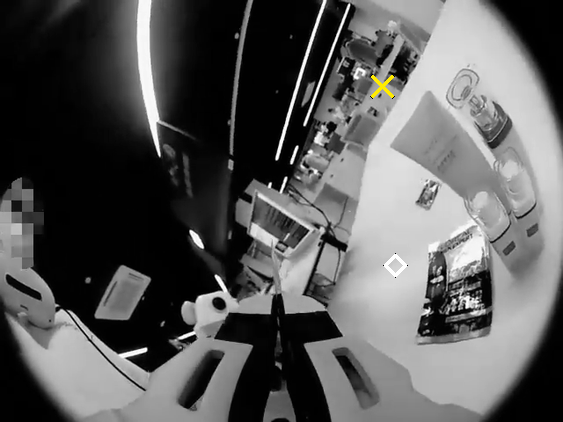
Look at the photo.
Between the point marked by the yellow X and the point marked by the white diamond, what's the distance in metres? ~2.24 metres
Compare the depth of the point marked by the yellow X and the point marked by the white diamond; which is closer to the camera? the point marked by the white diamond
